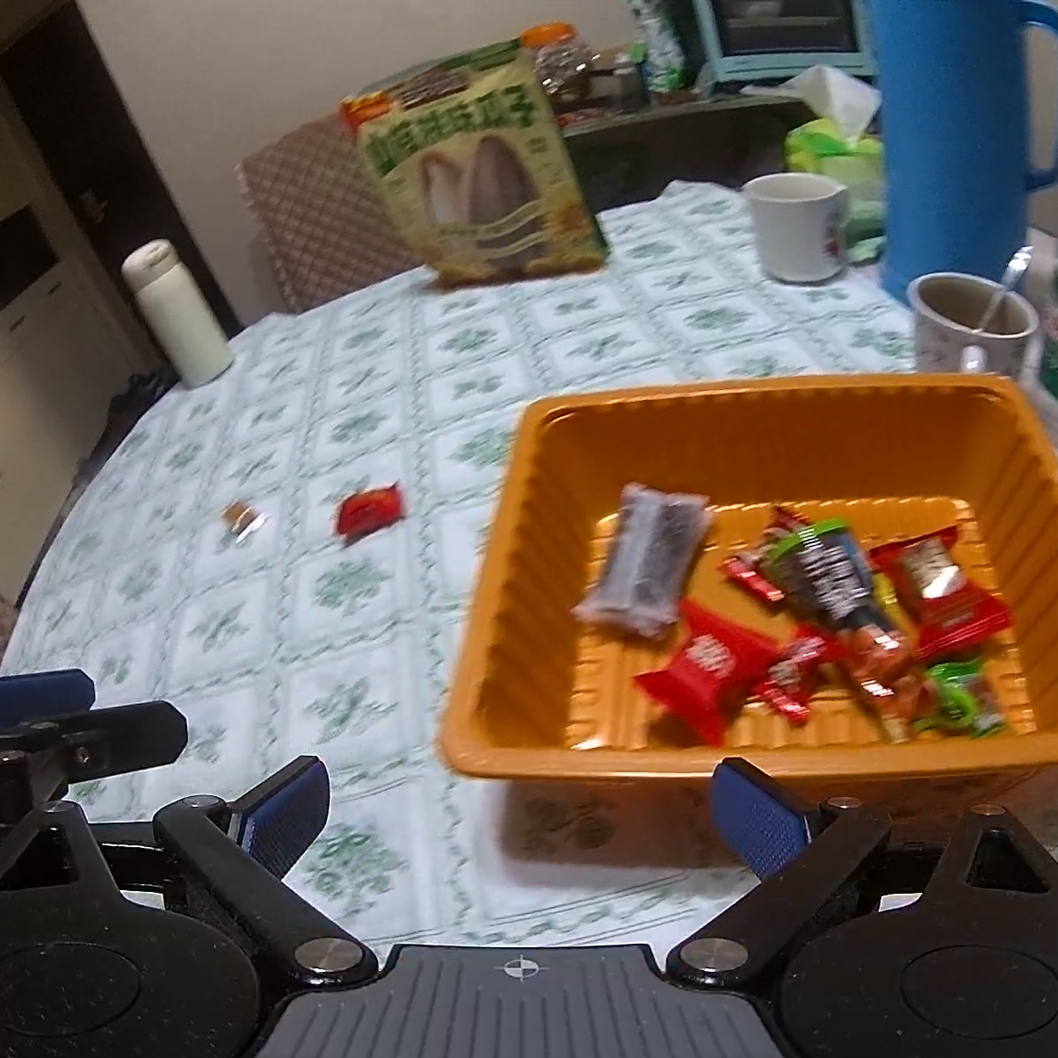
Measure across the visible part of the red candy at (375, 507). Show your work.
Actual size: about 4.6 cm
Edge pixels: (336, 525), (401, 496)
Apparent size = sqrt((401 - 336)^2 + (525 - 496)^2) = 71 px
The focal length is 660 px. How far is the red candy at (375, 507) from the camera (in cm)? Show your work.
Depth = focal length * actual size / apparent size = 660 * 4.6 / 71 = 42.8 cm
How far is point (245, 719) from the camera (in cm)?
34.8
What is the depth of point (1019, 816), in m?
0.202
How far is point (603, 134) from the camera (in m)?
1.202
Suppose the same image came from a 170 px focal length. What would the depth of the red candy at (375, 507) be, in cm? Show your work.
Depth = focal length * actual size / apparent size = 170 * 4.6 / 71 = 11.0 cm
